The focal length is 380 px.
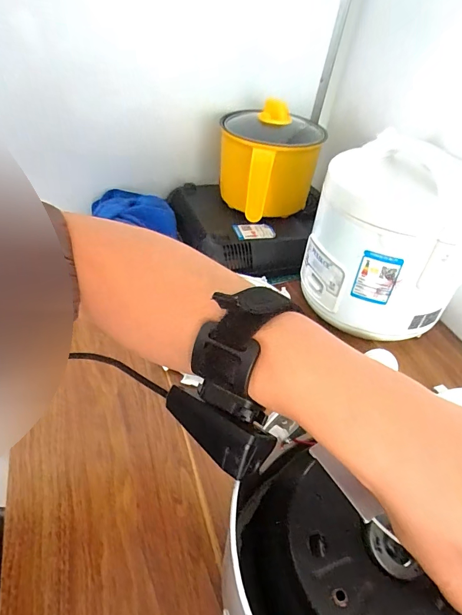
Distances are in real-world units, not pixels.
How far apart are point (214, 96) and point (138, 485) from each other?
1.710 feet

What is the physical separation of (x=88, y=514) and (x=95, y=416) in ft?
0.340

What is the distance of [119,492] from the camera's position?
35.0 cm

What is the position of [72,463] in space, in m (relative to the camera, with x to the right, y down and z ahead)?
(-0.159, 0.158, 0.369)

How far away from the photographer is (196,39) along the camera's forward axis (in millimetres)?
411

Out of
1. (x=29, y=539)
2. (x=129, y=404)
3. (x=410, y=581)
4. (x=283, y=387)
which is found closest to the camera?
(x=283, y=387)

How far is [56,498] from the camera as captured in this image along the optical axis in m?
0.340

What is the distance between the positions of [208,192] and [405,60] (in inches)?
19.17

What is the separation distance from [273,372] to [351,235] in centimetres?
30.9

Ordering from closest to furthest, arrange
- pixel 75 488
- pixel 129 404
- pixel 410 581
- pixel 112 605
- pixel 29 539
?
pixel 410 581 → pixel 112 605 → pixel 29 539 → pixel 75 488 → pixel 129 404

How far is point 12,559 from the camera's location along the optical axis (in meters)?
0.301

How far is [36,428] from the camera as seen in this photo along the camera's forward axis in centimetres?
39.1

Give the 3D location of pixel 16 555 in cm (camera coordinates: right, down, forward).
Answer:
(-18.3, 21.1, 30.4)

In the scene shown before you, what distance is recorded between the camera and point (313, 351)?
0.601 feet

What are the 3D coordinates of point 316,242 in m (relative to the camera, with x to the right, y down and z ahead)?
(0.112, -0.084, 0.508)

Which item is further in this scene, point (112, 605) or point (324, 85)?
point (324, 85)

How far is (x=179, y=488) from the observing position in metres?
0.356

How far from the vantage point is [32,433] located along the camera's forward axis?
0.387 metres

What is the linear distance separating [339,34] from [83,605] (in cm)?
83.5

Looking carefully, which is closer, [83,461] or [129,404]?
[83,461]

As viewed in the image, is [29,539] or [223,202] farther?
[223,202]

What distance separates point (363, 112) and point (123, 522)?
2.726 ft

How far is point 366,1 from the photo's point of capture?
0.680 m
